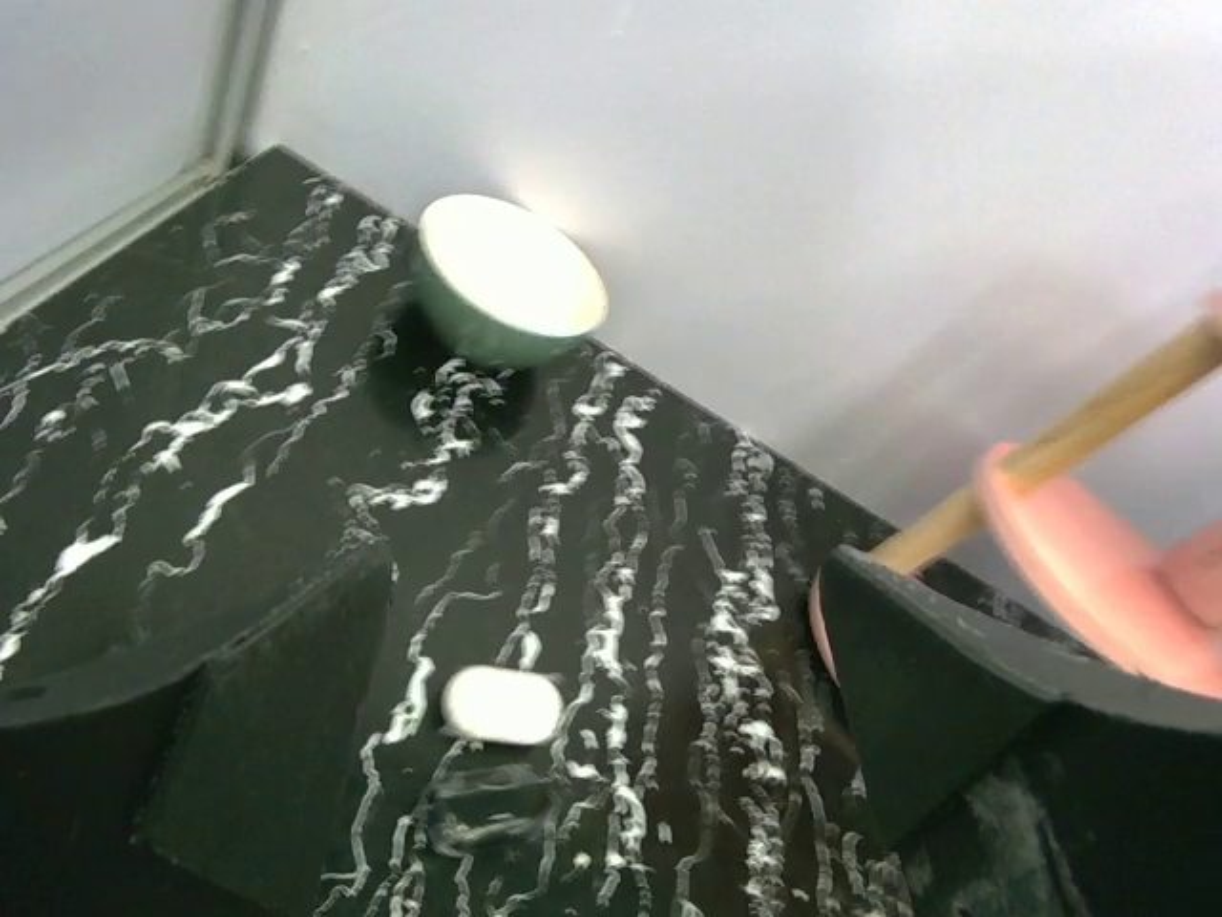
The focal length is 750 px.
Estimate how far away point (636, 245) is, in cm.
64.2
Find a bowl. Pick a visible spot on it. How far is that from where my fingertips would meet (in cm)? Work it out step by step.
Where the fingertips would meet: pixel (604, 562), depth ≈ 14.9 cm
Bowl: pixel (545, 285), depth ≈ 62.2 cm
Forward = object depth − fingertip depth = 62.2 − 14.9 = 47.3 cm
Right of the fingertips ≈ -5.5 cm
Down from the fingertips ≈ -17.0 cm
Distance = √(forward² + right² + down²) = √(47.3² + (-5.5)² + (-17.0)²) = 50.6 cm
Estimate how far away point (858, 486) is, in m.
0.776
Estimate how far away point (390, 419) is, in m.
0.516
